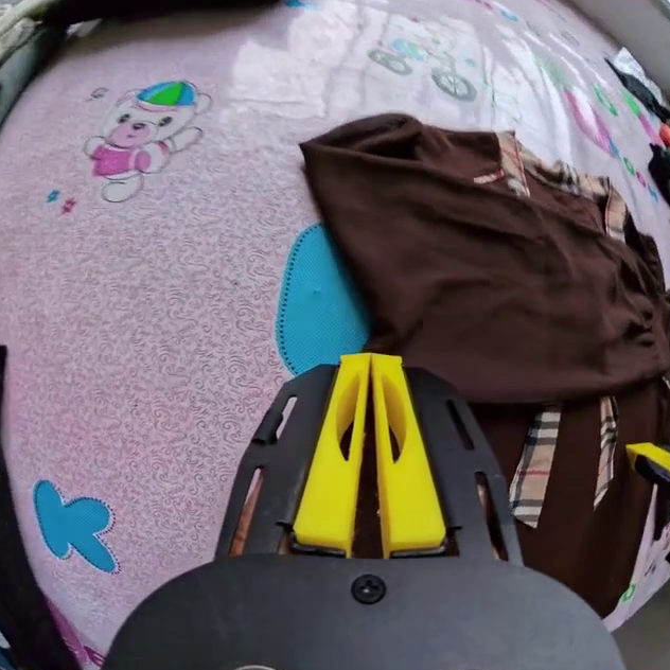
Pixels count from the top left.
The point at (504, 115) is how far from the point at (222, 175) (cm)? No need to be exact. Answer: 34 cm
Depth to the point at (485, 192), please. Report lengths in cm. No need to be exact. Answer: 24 cm
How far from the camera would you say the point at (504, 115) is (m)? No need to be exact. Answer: 0.28 m
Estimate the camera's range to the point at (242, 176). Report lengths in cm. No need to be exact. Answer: 22 cm
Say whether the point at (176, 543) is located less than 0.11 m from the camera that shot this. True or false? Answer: false
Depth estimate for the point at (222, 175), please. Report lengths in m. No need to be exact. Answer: 0.22 m
